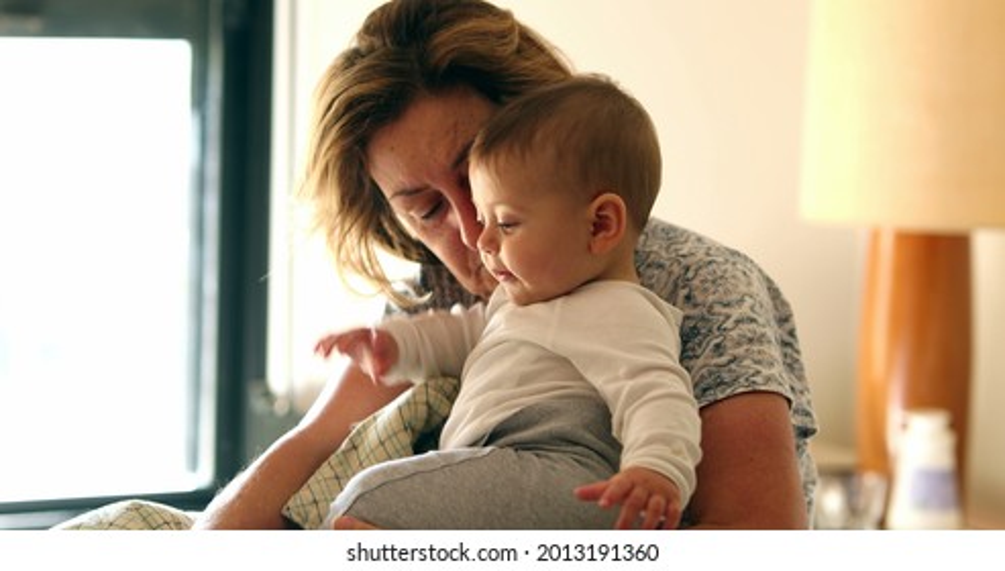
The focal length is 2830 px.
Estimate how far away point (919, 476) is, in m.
3.447
